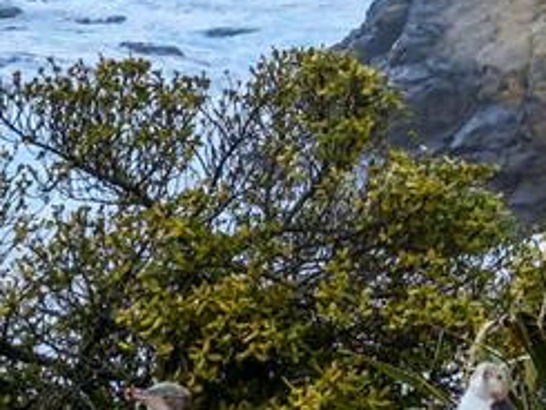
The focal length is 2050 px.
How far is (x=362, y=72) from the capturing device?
36.5 ft

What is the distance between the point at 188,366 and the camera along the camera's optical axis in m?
9.66

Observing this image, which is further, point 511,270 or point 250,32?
point 250,32

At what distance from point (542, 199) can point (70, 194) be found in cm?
1346

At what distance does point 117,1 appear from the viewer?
123 ft

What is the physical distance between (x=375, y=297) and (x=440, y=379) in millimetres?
530

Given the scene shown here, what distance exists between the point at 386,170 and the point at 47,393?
2222 mm

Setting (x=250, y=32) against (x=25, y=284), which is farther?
(x=250, y=32)

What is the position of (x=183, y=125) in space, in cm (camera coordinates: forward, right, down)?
(1096, -48, -42)

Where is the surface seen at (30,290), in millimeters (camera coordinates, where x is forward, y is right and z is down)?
(10010, -1183, 418)

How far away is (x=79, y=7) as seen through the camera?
36661 mm

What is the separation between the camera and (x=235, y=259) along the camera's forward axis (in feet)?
33.5

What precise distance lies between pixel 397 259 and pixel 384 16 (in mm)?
18803

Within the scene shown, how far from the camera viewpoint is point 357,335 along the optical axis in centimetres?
994

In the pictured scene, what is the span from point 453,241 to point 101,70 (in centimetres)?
205

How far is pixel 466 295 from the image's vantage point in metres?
10.2

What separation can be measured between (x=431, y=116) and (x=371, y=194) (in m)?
15.4

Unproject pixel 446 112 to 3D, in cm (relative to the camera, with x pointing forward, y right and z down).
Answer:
(2561, 217, -116)

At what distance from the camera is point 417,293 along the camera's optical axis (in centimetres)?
982

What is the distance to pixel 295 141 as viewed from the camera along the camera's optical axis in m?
11.0
